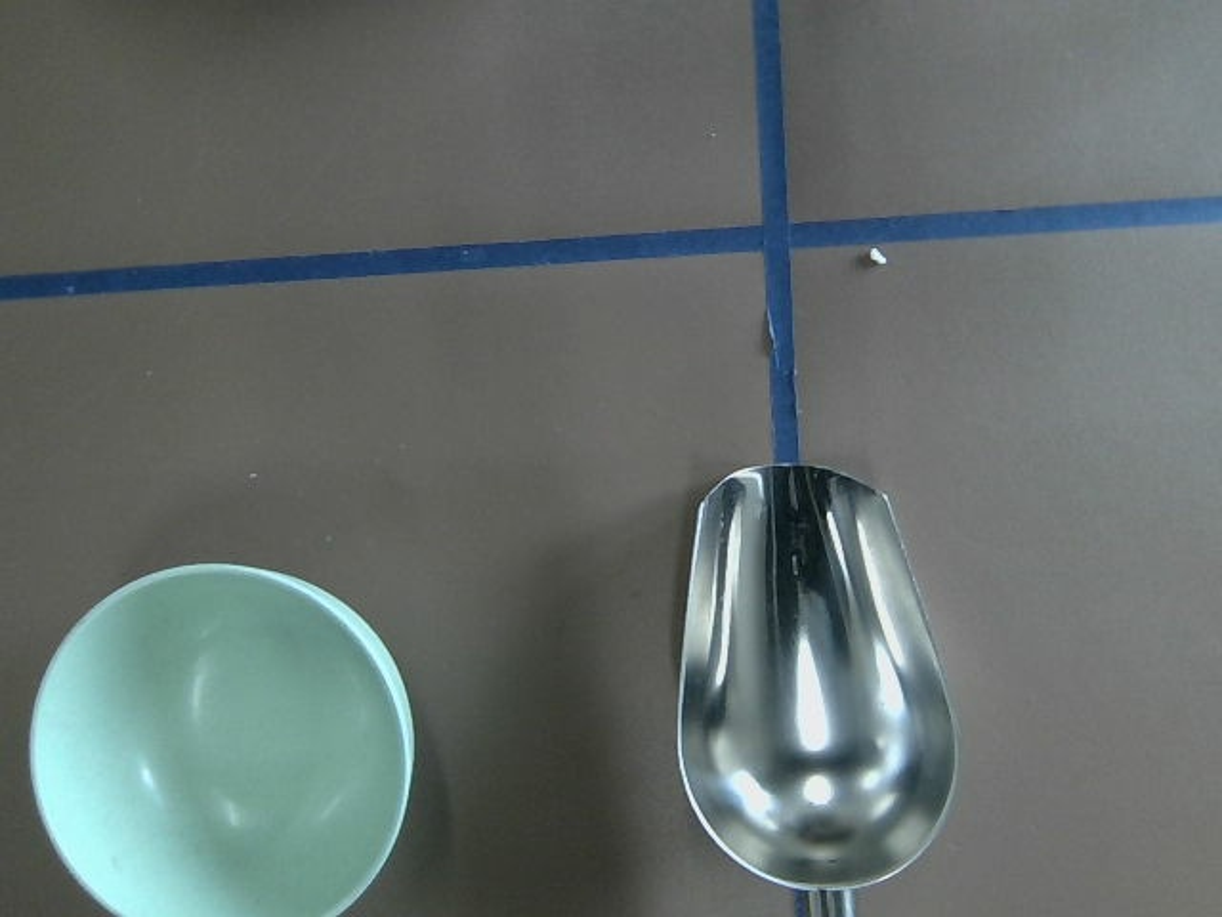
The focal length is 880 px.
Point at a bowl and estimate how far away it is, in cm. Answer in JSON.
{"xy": [222, 740], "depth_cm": 35.9}
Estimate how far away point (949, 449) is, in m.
0.343
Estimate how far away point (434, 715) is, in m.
0.357
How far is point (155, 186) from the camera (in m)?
0.359
